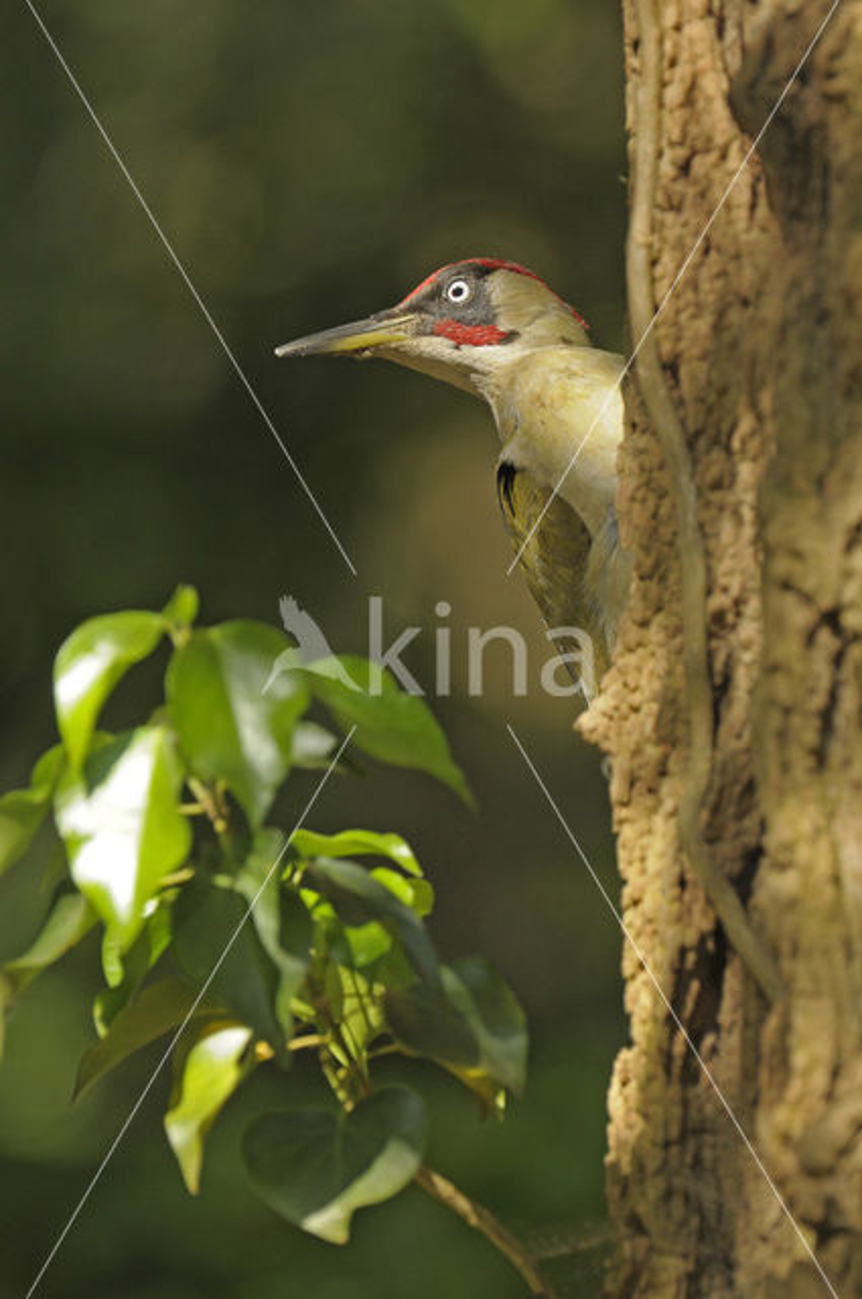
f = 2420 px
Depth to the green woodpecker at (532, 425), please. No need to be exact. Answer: Looks like 0.75 meters.
